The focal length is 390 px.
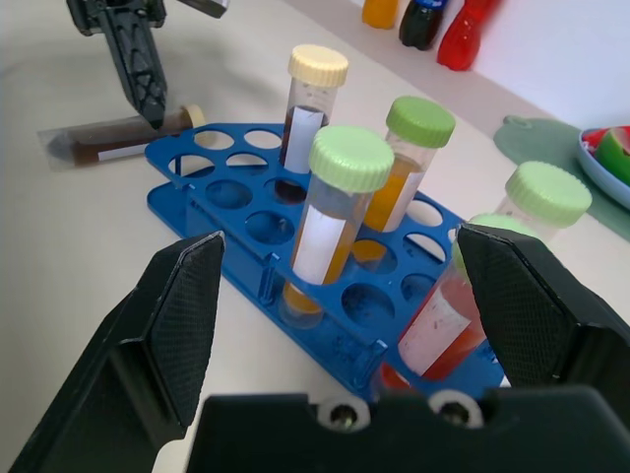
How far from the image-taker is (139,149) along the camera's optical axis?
0.978ft

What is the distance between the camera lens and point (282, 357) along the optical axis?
0.700 feet

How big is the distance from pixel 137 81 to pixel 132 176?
0.224 feet

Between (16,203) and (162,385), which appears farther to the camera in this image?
(16,203)

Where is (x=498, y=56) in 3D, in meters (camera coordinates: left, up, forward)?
(-0.305, 0.292, 0.629)

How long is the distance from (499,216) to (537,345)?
7.2cm

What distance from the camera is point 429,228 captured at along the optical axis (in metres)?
0.251

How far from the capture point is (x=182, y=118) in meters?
0.312

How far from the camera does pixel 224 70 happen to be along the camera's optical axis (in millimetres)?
441

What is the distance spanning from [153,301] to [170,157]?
0.197m

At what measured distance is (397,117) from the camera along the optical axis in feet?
0.645

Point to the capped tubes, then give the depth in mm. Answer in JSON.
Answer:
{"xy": [340, 208], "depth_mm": 165}

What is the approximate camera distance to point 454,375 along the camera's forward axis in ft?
0.576

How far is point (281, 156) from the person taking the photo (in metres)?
0.264

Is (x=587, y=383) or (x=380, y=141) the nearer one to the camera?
(x=587, y=383)

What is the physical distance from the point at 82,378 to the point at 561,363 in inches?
2.96

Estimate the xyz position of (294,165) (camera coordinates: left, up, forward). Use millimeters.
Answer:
(11, 48, 262)

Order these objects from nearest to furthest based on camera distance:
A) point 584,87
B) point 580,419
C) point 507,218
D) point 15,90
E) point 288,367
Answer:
point 580,419
point 507,218
point 288,367
point 15,90
point 584,87
